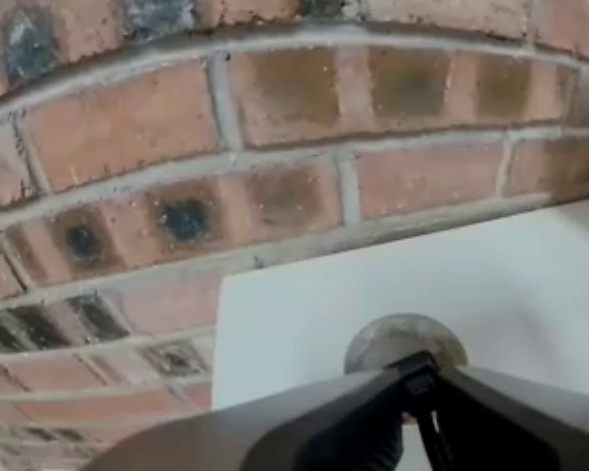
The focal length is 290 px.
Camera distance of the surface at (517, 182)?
approx. 17.6 centimetres

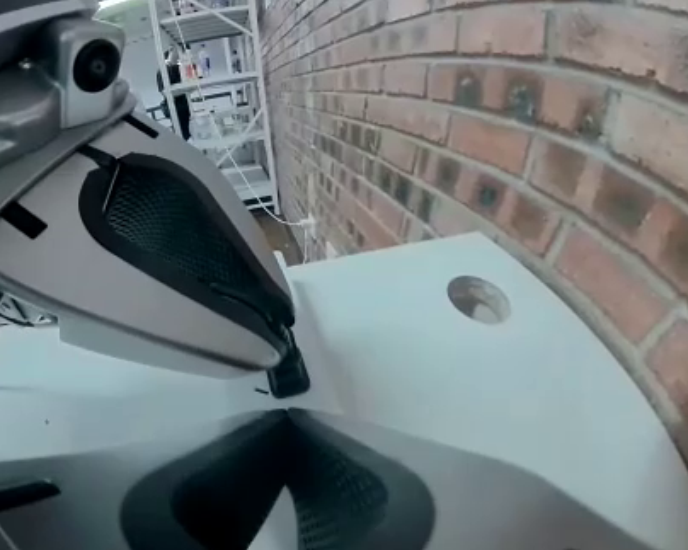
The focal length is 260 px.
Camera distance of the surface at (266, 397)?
approx. 11.8 centimetres

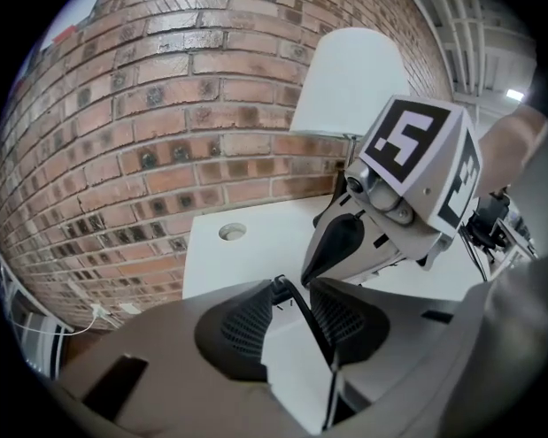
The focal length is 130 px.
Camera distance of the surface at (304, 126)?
approx. 14.5 centimetres

